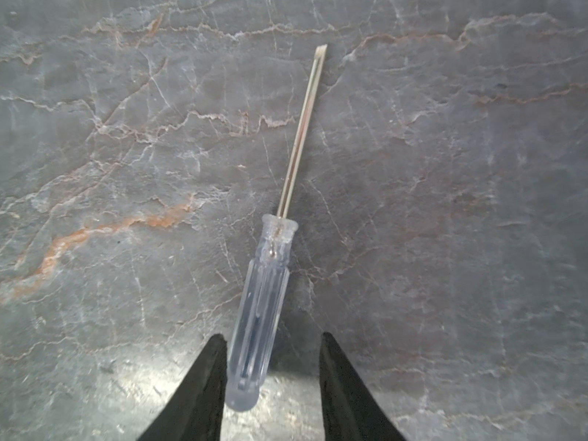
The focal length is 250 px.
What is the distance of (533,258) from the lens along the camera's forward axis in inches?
4.37

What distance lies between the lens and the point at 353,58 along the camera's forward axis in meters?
0.11

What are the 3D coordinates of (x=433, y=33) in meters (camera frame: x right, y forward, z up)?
(0.061, 0.111, 0.077)

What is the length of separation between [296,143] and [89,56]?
112mm

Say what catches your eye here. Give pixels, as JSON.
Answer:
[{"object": "screwdriver", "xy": [266, 290]}]

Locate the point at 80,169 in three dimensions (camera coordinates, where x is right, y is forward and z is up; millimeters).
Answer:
(-105, 112, 23)

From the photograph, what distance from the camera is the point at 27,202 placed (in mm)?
113

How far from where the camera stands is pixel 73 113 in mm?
112

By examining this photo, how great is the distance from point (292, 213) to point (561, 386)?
0.411 feet

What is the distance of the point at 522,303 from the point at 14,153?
0.800 feet

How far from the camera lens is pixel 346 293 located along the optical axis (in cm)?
11.2

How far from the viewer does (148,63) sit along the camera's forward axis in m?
0.11

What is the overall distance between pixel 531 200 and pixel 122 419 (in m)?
0.20

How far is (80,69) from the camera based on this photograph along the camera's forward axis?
11.2 centimetres

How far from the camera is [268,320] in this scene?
0.351 feet
